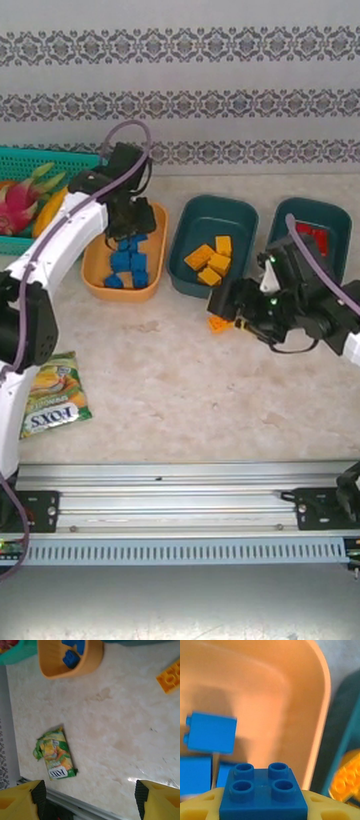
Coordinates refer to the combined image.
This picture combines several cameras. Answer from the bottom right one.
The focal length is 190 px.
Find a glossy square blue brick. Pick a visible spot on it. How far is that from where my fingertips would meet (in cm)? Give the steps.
Where the fingertips would meet: at (263, 799), depth ~ 9.4 cm
Glossy square blue brick: at (264, 805), depth ~ 6.5 cm
Forward = object depth - fingertip depth = 6.5 - 9.4 = -2.9 cm
Right of the fingertips ~ 0.0 cm
Down from the fingertips ~ -0.8 cm
Straight-line distance = sqrt(forward**2 + right**2 + down**2) = sqrt((-2.9)**2 + 0.0**2 + (-0.8)**2) = 3.0 cm
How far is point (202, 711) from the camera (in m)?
0.190
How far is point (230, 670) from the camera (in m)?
0.195
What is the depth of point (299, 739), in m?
0.173
